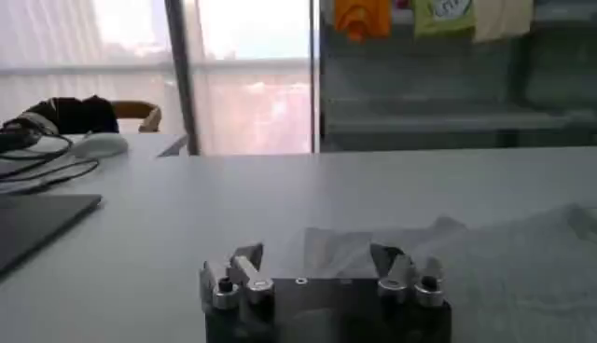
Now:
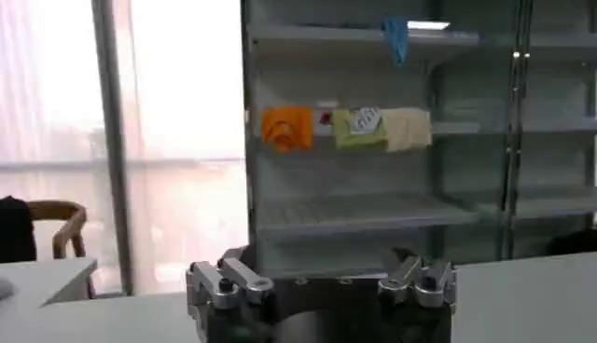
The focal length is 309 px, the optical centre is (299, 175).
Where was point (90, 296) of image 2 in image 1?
hidden
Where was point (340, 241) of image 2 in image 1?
[403, 148]
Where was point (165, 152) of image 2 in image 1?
[228, 54]
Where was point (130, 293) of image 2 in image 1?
hidden
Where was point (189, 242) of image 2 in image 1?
[252, 146]
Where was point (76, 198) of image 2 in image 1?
[148, 100]
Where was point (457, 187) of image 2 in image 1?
[544, 94]
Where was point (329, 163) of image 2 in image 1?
[399, 64]
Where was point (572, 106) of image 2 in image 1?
out of view
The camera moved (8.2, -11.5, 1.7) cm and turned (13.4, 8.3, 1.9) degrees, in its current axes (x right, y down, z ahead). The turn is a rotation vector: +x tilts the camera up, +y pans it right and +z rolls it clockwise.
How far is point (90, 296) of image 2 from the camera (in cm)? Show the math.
Same point in image 1: hidden, so can't triangulate
Estimated depth ~ 136.6 cm
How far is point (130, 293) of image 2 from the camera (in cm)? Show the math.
Same point in image 1: hidden, so can't triangulate
Estimated depth ~ 167.7 cm
